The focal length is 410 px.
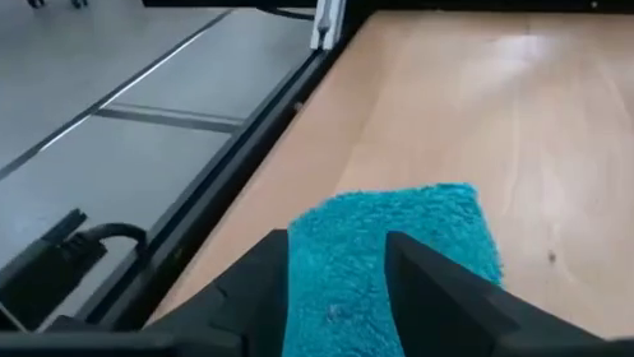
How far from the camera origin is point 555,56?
1.060 ft

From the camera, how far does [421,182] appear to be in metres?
0.216

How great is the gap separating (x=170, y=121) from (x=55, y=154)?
0.498 meters

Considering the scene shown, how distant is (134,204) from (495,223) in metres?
1.430

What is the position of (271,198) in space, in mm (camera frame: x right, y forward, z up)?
(-24, 215, -10)

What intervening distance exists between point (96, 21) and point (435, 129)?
11.607 ft

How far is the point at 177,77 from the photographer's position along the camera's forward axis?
220.8 centimetres

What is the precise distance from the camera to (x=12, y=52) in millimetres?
2776

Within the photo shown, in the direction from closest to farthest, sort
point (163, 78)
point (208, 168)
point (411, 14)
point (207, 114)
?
point (208, 168) < point (411, 14) < point (207, 114) < point (163, 78)

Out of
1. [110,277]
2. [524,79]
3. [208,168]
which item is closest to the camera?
[110,277]

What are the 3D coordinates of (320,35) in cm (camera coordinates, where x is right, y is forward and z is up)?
(0.3, 36.1, 12.4)

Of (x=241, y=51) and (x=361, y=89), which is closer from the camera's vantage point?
(x=361, y=89)

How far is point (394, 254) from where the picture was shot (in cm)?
9.8

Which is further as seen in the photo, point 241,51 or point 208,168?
point 241,51

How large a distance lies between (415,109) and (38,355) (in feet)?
0.875

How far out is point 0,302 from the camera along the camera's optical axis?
0.115 metres

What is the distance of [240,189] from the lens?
0.759ft

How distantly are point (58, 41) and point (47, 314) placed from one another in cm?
339.6

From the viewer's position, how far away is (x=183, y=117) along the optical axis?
187.1 centimetres

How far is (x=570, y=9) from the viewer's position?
1.253 ft

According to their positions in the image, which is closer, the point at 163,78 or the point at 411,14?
the point at 411,14

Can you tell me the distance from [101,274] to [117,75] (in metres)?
2.435

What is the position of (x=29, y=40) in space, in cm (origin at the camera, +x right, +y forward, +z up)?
(-208.0, 291.8, 100.3)
